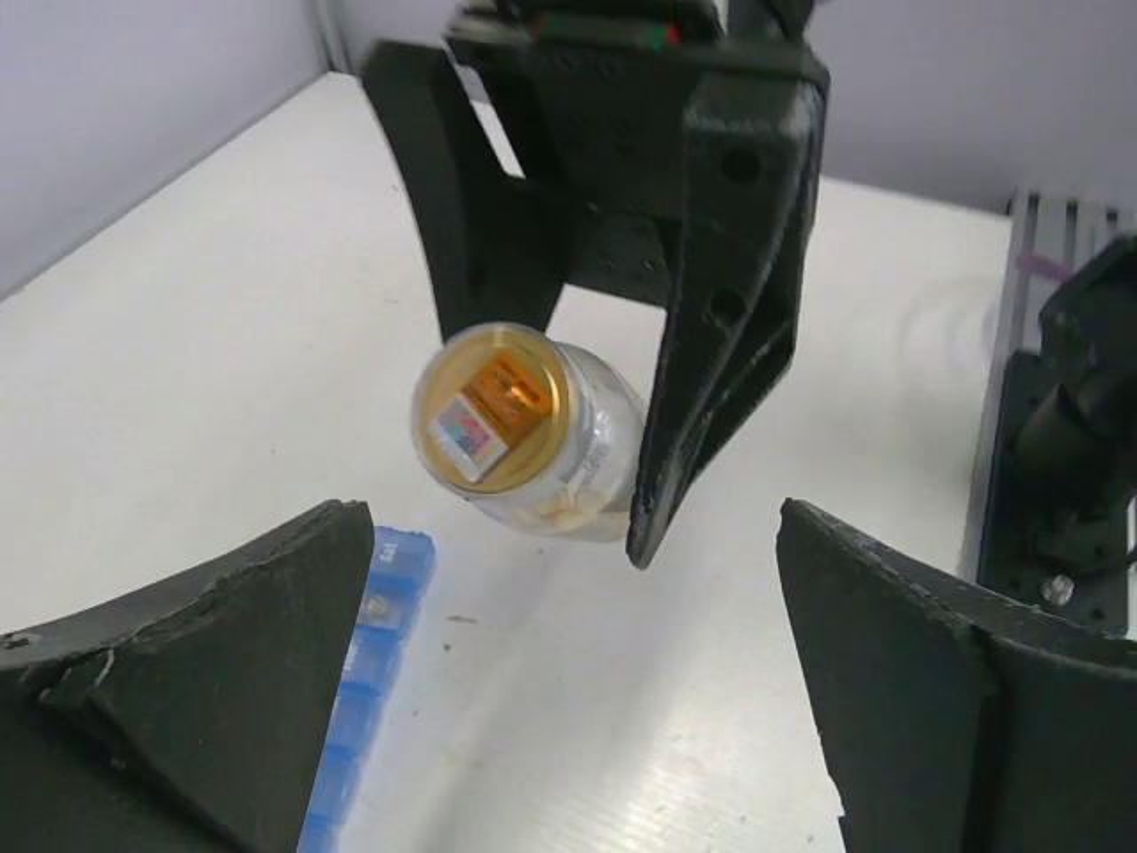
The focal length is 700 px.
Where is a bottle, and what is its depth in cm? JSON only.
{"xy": [526, 425], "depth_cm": 14.9}
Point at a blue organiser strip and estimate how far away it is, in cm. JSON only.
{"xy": [400, 573], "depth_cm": 36.6}
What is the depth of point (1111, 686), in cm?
5.6
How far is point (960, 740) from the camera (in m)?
0.077
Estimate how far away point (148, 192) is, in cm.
66.5
